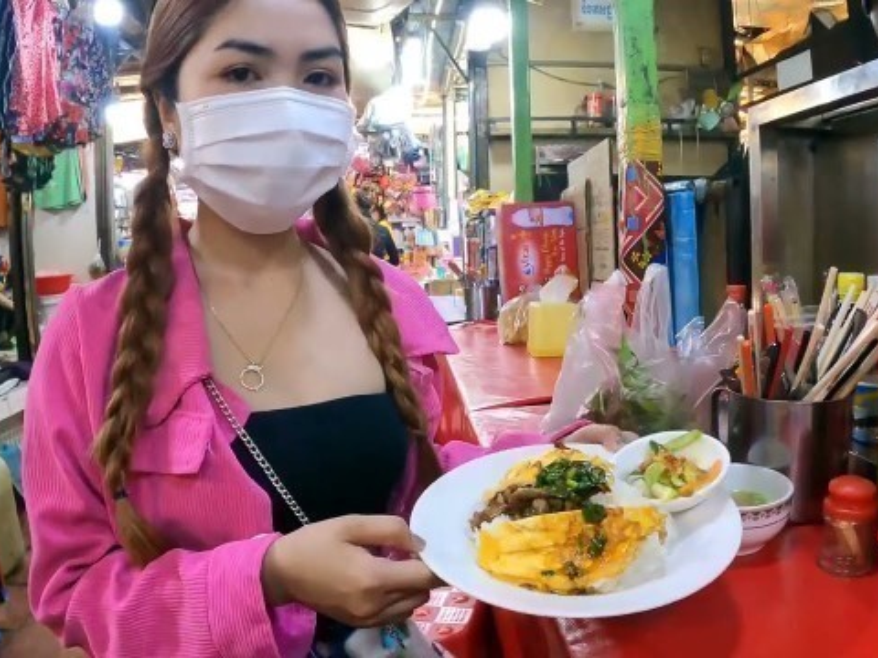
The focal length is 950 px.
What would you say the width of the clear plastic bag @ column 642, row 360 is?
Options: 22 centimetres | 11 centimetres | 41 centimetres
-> 22 centimetres
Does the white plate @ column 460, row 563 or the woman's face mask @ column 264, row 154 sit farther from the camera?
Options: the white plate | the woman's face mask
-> the woman's face mask
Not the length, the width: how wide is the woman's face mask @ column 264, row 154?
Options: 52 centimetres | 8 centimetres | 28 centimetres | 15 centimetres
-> 15 centimetres
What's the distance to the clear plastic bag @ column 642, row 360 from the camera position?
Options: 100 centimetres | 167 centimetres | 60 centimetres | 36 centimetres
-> 100 centimetres
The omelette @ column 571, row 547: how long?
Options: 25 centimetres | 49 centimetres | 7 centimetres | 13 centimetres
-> 13 centimetres
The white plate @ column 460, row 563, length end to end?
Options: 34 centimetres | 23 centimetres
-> 23 centimetres
